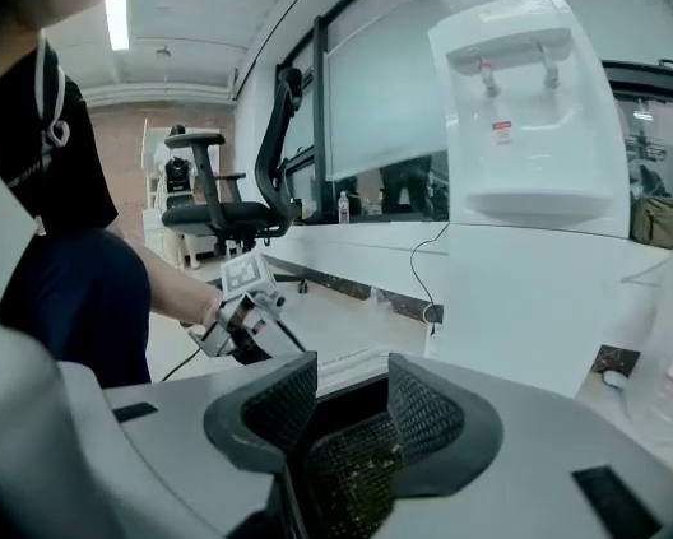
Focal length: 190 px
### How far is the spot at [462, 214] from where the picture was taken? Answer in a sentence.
The camera sees the spot at [462, 214] at a depth of 289 mm.

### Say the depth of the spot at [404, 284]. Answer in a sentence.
The spot at [404, 284] appears at a camera distance of 750 mm.

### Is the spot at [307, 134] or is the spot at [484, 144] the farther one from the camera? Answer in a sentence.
Of the spot at [307, 134] and the spot at [484, 144], the more remote from the camera is the spot at [307, 134].

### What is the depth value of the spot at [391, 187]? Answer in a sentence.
The estimated depth of the spot at [391, 187] from the camera is 1110 mm.

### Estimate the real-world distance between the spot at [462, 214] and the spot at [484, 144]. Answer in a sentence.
The spot at [462, 214] and the spot at [484, 144] sit about 137 mm from each other.

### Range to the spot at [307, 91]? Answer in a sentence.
Along the camera's viewing axis, the spot at [307, 91] is 1468 mm out.

